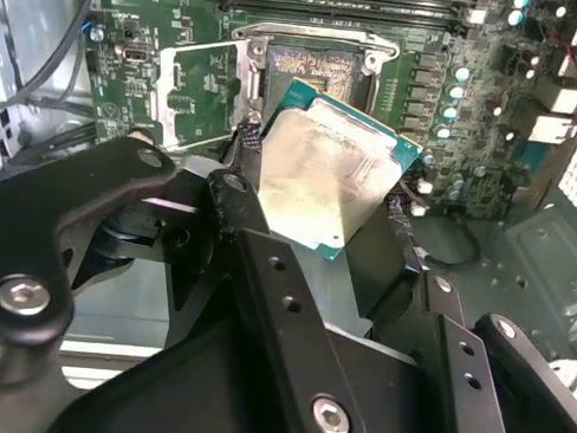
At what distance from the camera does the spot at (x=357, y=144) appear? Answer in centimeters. 14 cm
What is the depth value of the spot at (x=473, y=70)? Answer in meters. 0.29 m
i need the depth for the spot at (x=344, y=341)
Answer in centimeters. 9 cm
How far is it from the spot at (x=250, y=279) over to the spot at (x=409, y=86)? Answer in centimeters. 25 cm
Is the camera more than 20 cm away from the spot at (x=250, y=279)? no
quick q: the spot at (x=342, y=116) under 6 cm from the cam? no
